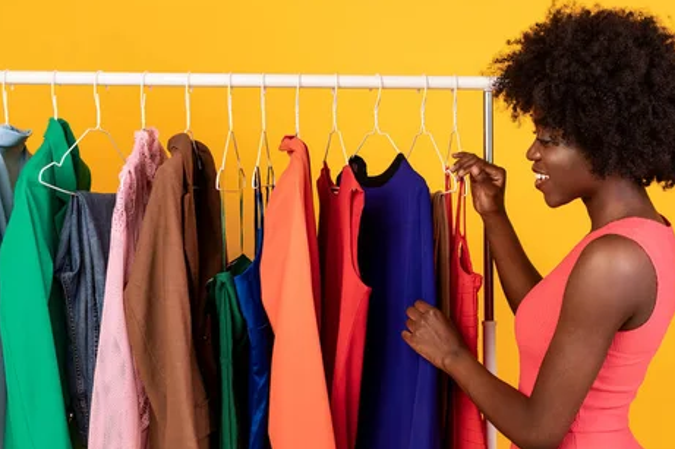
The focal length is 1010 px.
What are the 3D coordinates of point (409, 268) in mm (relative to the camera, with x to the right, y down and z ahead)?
(159, 97, 2235)

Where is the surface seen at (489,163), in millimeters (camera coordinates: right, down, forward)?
(370, -149, 2451)

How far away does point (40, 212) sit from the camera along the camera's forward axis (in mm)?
2253

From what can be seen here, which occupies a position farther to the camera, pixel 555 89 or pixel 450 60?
pixel 450 60

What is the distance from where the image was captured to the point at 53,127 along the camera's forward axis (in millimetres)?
2325

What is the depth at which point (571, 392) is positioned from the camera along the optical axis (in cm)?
189

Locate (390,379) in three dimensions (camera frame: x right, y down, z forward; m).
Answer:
(0.12, 0.35, 2.28)

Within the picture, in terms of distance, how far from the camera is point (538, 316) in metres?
2.04

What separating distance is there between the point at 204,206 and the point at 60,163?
331mm

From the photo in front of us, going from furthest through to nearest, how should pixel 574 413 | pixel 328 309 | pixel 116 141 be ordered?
pixel 116 141
pixel 328 309
pixel 574 413

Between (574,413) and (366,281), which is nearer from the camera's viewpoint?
(574,413)

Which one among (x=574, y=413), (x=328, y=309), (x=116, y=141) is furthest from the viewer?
(x=116, y=141)

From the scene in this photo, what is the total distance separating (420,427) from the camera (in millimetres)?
2176

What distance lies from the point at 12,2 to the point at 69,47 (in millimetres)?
252

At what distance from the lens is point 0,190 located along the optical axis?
2.33m

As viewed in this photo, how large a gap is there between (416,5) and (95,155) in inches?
49.5

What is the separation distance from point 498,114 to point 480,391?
1.88 m

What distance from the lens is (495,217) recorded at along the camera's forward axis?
244 cm

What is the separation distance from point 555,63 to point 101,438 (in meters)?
1.23

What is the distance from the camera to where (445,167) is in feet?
7.84

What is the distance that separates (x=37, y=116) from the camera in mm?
3624

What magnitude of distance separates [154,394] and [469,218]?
6.00 ft
